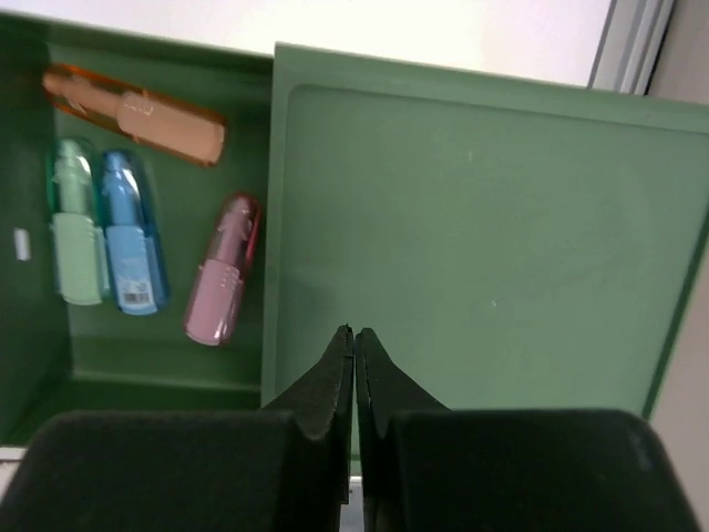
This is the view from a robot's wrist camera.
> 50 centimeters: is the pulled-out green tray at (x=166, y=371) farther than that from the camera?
No
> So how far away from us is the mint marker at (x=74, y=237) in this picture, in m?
Roughly 0.218 meters
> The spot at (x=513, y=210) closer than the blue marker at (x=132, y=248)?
Yes
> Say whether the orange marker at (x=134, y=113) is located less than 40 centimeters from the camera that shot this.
Yes
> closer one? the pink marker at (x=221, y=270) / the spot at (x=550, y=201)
The spot at (x=550, y=201)
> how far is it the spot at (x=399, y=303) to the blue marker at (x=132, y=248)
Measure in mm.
Roughly 141 millimeters
